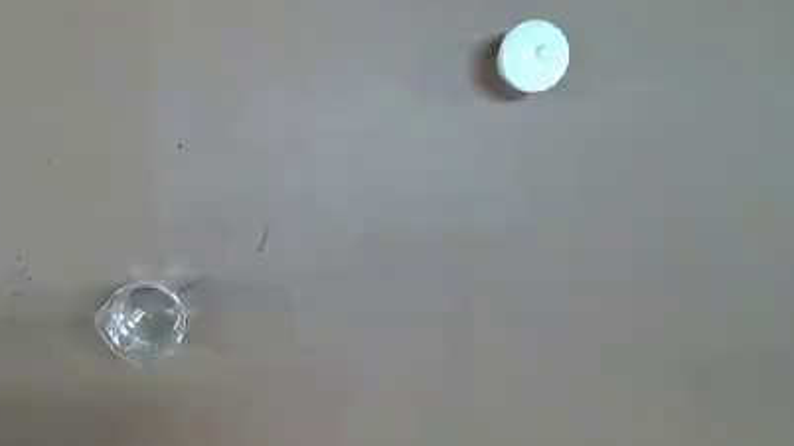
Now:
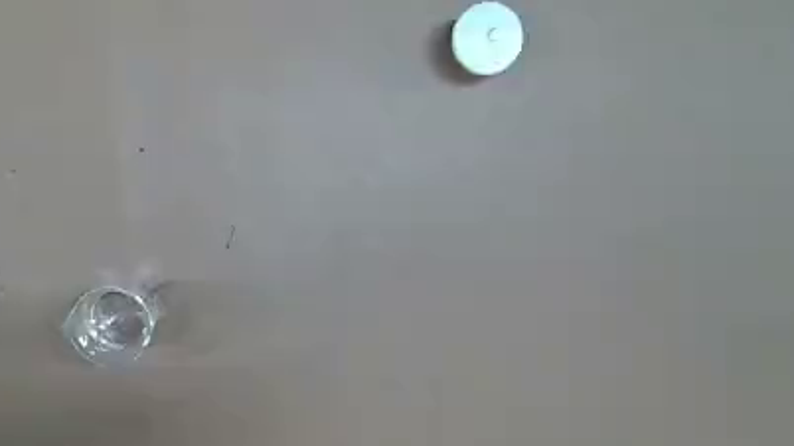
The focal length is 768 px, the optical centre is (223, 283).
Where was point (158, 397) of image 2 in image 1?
[181, 398]
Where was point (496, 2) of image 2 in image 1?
[546, 22]
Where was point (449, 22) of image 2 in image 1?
[494, 38]
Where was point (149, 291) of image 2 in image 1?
[178, 289]
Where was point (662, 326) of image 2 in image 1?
[685, 350]
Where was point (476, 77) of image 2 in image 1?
[520, 94]
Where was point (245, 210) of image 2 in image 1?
[279, 214]
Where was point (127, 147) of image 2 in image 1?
[164, 144]
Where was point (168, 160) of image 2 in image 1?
[205, 160]
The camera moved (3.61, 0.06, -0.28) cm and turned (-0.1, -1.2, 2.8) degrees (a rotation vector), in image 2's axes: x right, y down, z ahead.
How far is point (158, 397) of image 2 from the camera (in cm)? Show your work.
Match in image 1: (181, 398)
Lens distortion: small
Without the rotation = (181, 398) rotated by (0.1, 1.2, -2.8) degrees = (203, 398)
Disparity in x = 203 - 158 = 45 px
Pixels from centre = 203 - 223 = -20 px
Depth = (focal length × move right - pixels from centre × move ahead) / disparity = (768 × 3.61 - (-20) × (-0.28)) / 45 = (2772.48 - 5.6) / 45 = 2766.88 / 45 = 61.5 cm
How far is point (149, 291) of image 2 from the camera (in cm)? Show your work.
Match in image 1: (178, 289)
Lens distortion: small
Without the rotation = (178, 289) rotated by (0.1, 1.2, -2.8) degrees = (194, 289)
Disparity in x = 194 - 149 = 45 px
Pixels from centre = 194 - 223 = -29 px
Depth = (focal length × move right - pixels from centre × move ahead) / disparity = (768 × 3.61 - (-29) × (-0.28)) / 45 = (2772.48 - 8.12) / 45 = 2764.36 / 45 = 61.4 cm
